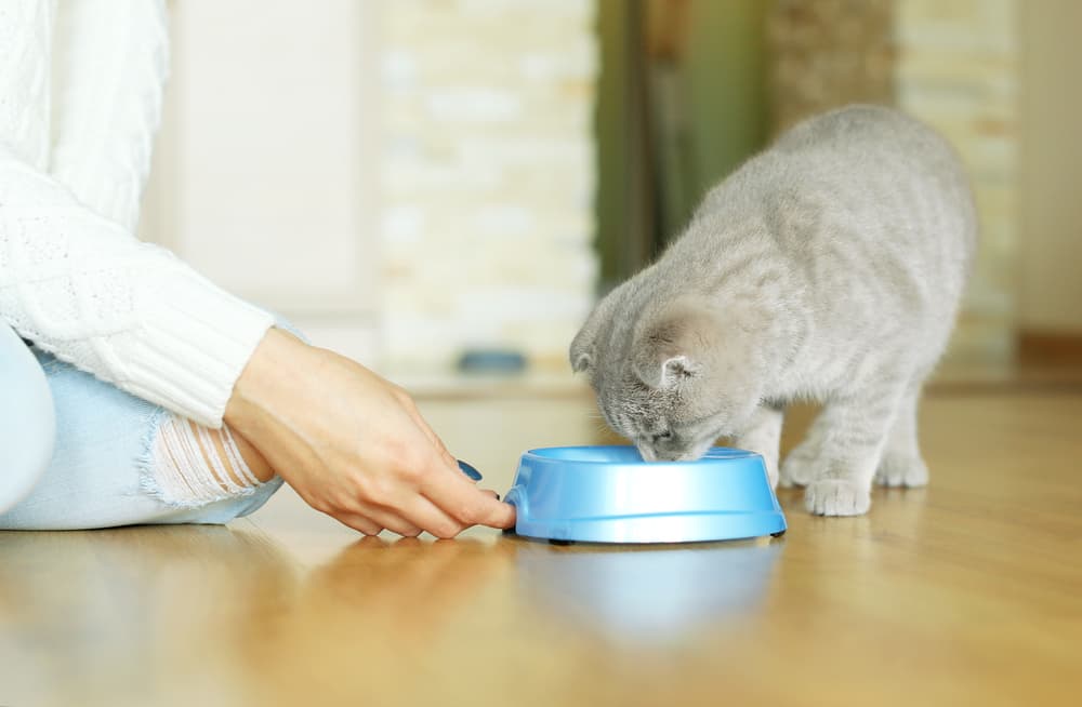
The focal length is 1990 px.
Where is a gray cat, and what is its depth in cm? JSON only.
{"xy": [797, 307], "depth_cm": 111.3}
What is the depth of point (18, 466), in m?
0.942
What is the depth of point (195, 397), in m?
0.958
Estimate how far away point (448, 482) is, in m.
0.987
